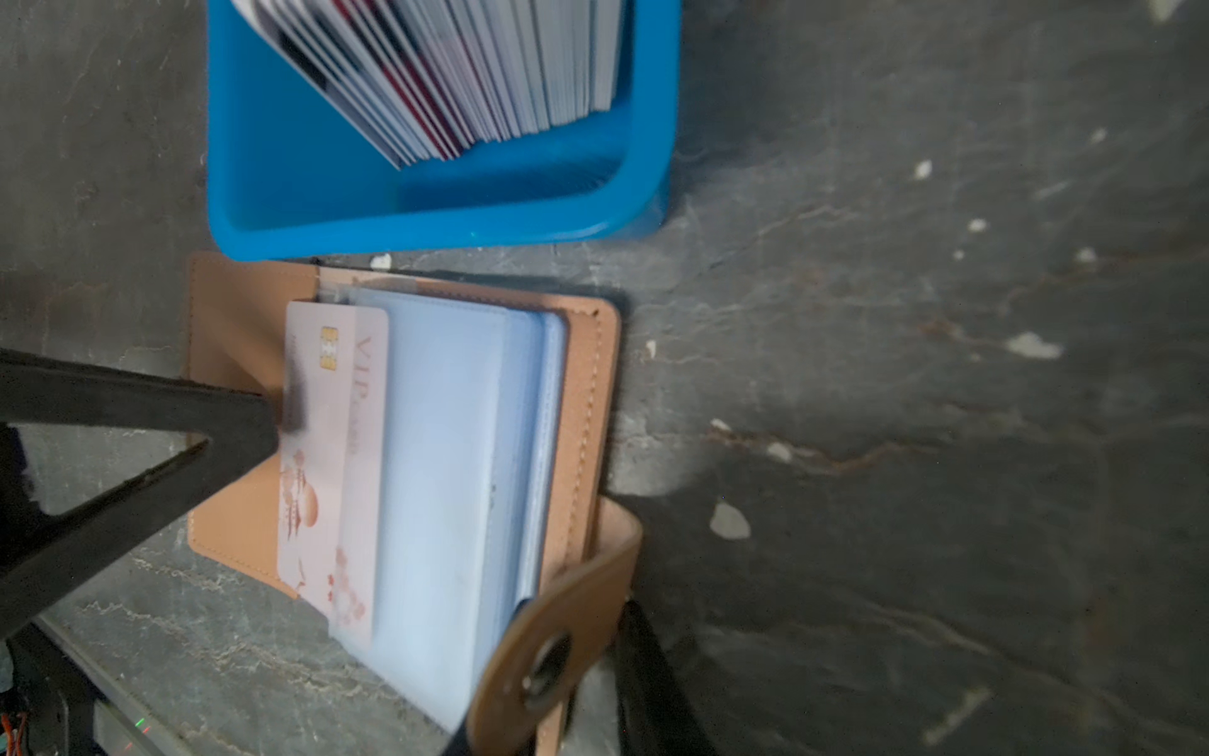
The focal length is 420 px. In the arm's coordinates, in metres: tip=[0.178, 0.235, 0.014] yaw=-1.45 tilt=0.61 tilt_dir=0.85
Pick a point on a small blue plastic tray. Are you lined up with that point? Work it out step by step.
Small blue plastic tray: at (308, 193)
Spot straight below the gripper: (585, 620)
Offset right in the image ≈ -0.058 m
Offset up in the image ≈ 0.090 m
Image right, in the arm's axes = (cos(yaw), sin(yaw)) = (cos(-1.45), sin(-1.45)) = (0.121, -0.993)
Image up, in the arm's axes = (-sin(yaw), cos(yaw)) = (0.993, 0.121)
Move = offset right × image right + offset up × image up = -0.058 × (0.121, -0.993) + 0.090 × (0.993, 0.121) = (0.082, 0.068) m
Target = tip + move = (0.178, 0.235) + (0.082, 0.068) = (0.260, 0.303) m
Distance to move = √(0.082² + 0.068²) = 0.107 m
Lined up (within 0.02 m)? 0.107 ≥ 0.02, so no
